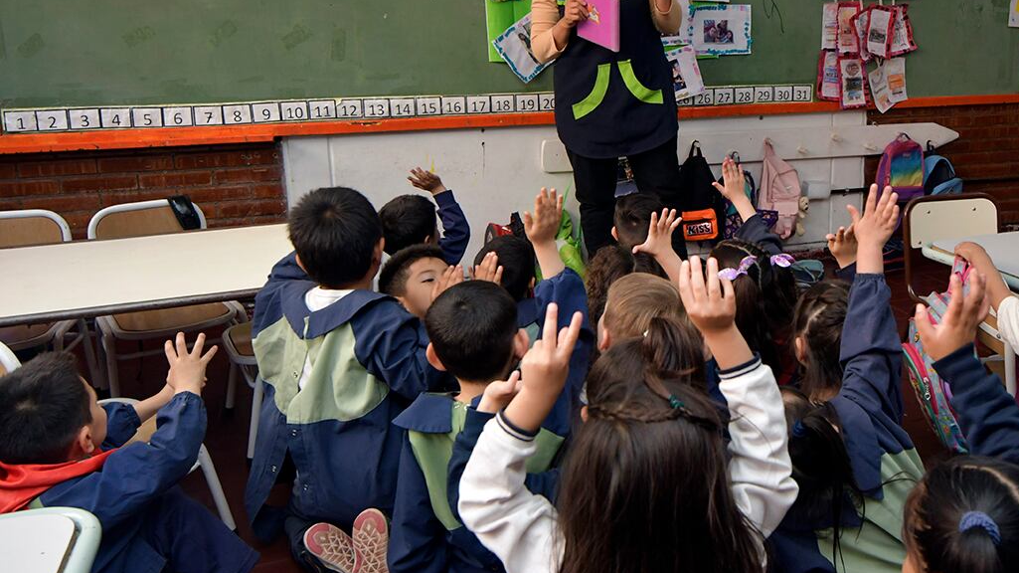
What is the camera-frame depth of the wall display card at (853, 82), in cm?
514.1
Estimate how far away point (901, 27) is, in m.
5.160
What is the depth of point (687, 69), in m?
4.797
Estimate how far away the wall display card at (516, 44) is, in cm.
447.3
